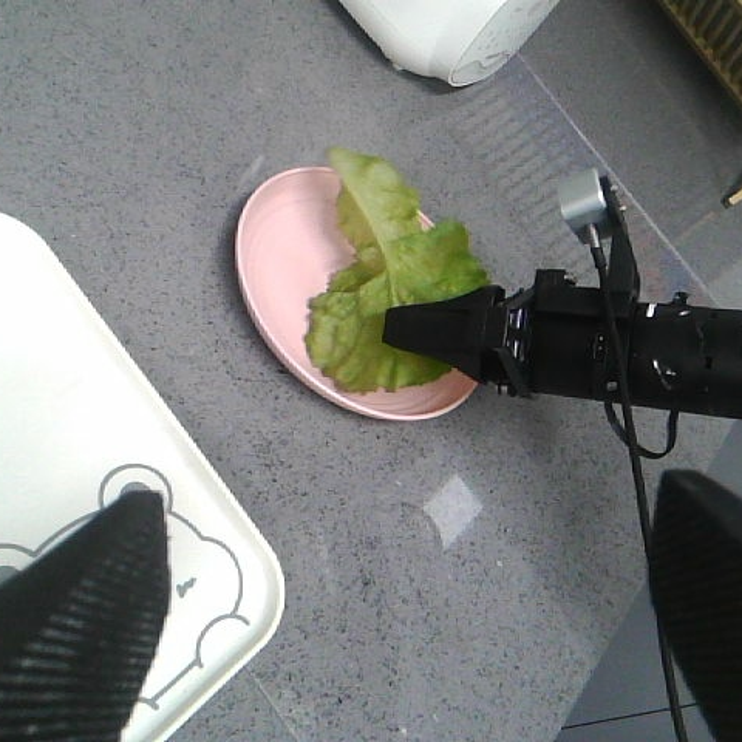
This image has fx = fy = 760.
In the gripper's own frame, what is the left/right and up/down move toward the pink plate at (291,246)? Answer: 7.1 cm to the left, then 6.1 cm down
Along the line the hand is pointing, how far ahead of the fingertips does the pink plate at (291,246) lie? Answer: 40.5 cm
